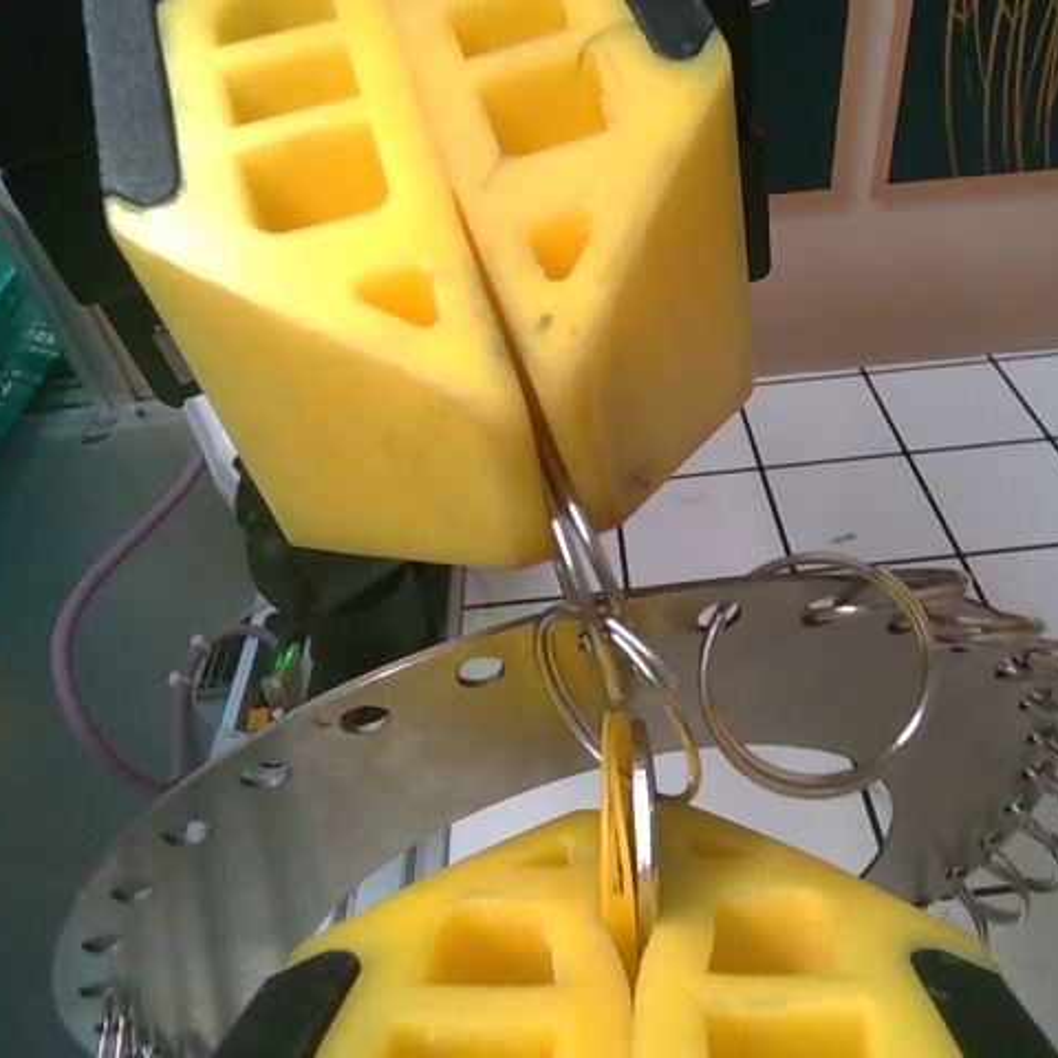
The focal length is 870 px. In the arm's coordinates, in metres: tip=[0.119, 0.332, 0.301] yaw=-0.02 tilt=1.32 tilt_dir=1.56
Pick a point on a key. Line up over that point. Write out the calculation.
Key: pixel (620, 799)
Where the gripper would land: (629, 859)
Error right in the picture ≈ -0.001 m
Error up in the picture ≈ -0.004 m
Picture right, in the arm's axes = (cos(yaw), sin(yaw)) = (cos(-0.02), sin(-0.02)) = (1.000, -0.020)
Picture up, in the arm's axes = (-sin(yaw), cos(yaw)) = (0.020, 1.000)
Move = error right * picture right + error up * picture up = -0.001 * (1.000, -0.020) + (-0.004) * (0.020, 1.000) = (-0.001, -0.004) m
Target = tip + move = (0.119, 0.332) + (-0.001, -0.004) = (0.118, 0.328) m
Distance to move = sqrt((-0.001)^2 + (-0.004)^2) = 0.004 m
Lined up before the move (within 0.02 m)? 0.004 < 0.02, so yes
